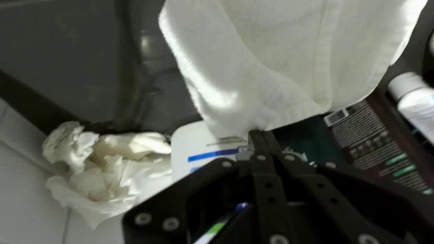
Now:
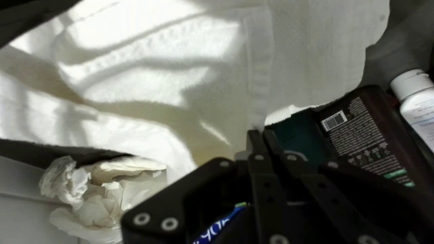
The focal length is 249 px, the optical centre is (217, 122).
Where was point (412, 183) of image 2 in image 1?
[413, 166]
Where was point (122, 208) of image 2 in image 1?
[121, 186]
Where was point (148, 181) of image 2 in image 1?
[150, 163]
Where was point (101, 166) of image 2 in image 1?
[106, 140]
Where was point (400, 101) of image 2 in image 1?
[398, 99]
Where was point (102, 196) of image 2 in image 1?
[102, 170]
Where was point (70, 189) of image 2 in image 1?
[75, 149]
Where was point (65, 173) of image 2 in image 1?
[72, 134]
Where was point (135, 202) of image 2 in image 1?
[135, 179]
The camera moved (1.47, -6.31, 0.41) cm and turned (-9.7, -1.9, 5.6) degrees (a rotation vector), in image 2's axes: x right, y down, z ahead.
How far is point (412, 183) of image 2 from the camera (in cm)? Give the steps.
In image 1: (413, 166)
Lens distortion: small
Corrected for the turn = (413, 166) rotated by (9.7, 1.9, -5.6) degrees = (426, 104)
Parallax in y = 104 − 183 = -79 px
Pixels from centre = 104 − 122 = -18 px
Depth = (focal length × move down − pixels from centre × move ahead) ÷ parallax = (249 × (-6.31) − (-18) × 0.41) ÷ (-79) = (-1571.19 − (-7.38)) ÷ (-79) = -1563.81 ÷ (-79) = 19.8 cm
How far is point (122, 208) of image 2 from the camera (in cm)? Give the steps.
In image 1: (121, 186)
Lens distortion: small
Corrected for the turn = (121, 186) rotated by (9.7, 1.9, -5.6) degrees = (138, 150)
Parallax in y = 150 − 208 = -58 px
Pixels from centre = 150 − 122 = 28 px
Depth = (focal length × move down − pixels from centre × move ahead) ÷ parallax = (249 × (-6.31) − 28 × 0.41) ÷ (-58) = (-1571.19 − 11.48) ÷ (-58) = -1582.67 ÷ (-58) = 27.3 cm
